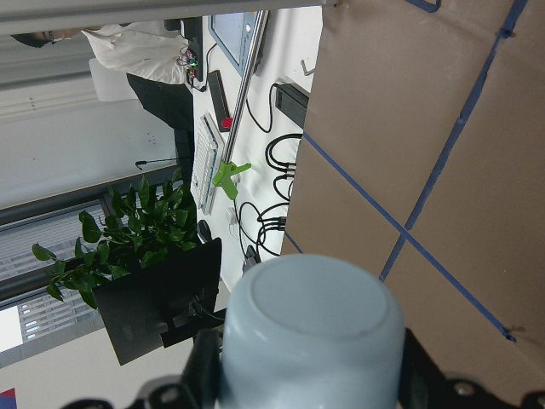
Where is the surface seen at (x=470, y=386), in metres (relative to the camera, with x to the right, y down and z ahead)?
(0.053, 0.049, 0.106)

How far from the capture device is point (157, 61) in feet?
4.64

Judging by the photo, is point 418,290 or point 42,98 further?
point 42,98

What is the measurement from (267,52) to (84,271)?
2.51m

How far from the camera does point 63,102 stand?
321.4cm

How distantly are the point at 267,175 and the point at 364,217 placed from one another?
43.8 centimetres

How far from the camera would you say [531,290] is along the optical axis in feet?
1.25

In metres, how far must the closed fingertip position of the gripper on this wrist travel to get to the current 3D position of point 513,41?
0.32

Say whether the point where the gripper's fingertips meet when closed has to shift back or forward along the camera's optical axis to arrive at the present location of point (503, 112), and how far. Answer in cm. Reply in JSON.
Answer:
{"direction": "forward", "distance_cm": 19.3}

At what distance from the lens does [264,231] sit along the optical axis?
0.94m

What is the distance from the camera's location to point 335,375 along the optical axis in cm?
10.5

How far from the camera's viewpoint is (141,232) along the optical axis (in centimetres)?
290.1

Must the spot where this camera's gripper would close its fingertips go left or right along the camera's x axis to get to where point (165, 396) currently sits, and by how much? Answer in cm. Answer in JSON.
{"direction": "left", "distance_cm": 4.1}

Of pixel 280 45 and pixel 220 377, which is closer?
pixel 220 377

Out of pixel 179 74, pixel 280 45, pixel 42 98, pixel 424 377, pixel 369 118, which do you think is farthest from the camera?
pixel 42 98

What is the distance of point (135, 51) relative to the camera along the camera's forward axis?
1347mm

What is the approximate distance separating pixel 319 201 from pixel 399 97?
251 millimetres

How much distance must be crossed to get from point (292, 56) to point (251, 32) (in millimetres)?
104

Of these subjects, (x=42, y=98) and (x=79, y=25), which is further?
(x=42, y=98)

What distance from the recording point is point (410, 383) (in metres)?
0.13

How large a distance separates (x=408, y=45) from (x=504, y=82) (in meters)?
0.11

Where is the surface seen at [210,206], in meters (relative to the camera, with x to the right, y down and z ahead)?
(-0.233, 0.008, 1.455)

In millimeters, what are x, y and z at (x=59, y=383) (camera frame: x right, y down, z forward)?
(-1231, 1026, 2254)

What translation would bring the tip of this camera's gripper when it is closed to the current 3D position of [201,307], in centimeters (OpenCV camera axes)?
(-22.6, 24.4, 100.4)

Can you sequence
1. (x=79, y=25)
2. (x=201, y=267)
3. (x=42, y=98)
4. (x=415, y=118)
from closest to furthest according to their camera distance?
(x=79, y=25), (x=415, y=118), (x=201, y=267), (x=42, y=98)

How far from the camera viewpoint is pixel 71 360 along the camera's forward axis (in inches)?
93.33

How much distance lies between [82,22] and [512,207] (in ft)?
1.41
